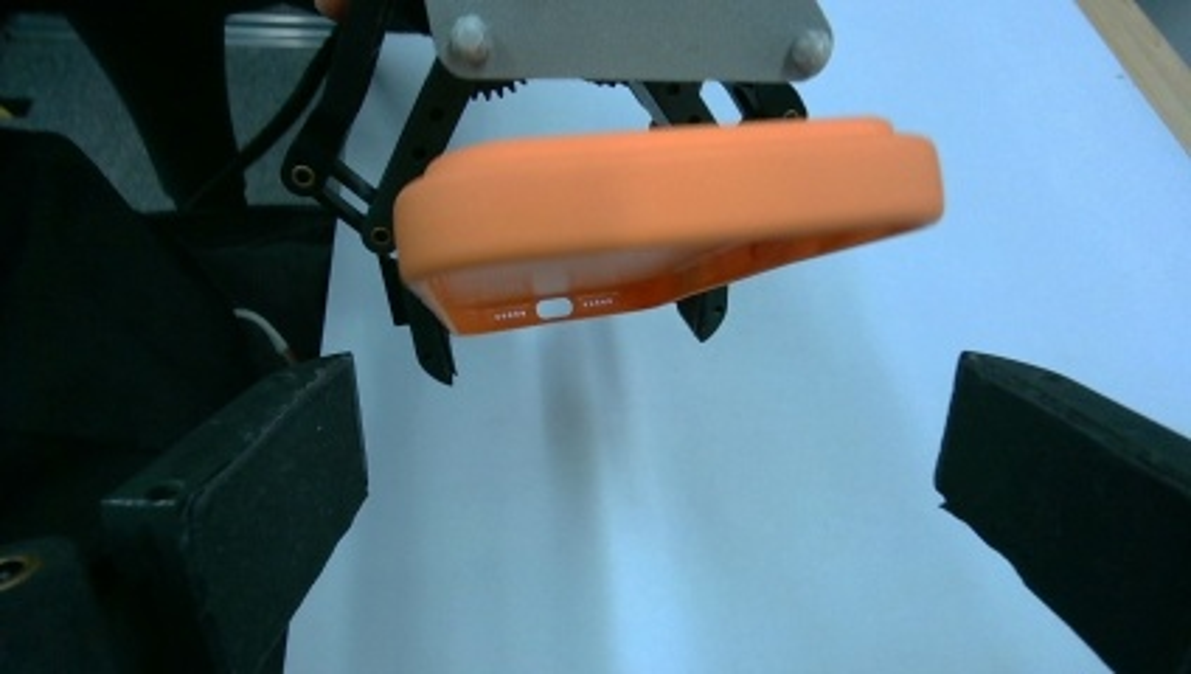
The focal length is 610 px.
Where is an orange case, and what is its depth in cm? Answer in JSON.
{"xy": [580, 226], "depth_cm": 5.8}
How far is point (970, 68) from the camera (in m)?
0.397
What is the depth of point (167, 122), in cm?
44.9
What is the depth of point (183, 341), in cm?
27.8
